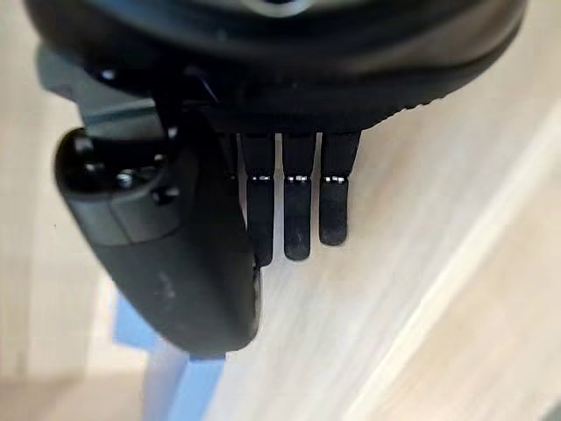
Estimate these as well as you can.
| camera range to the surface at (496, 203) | 0.094 m |
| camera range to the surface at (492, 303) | 0.113 m |
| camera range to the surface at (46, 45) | 0.044 m |
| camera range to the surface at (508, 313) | 0.113 m |
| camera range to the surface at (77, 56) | 0.044 m |
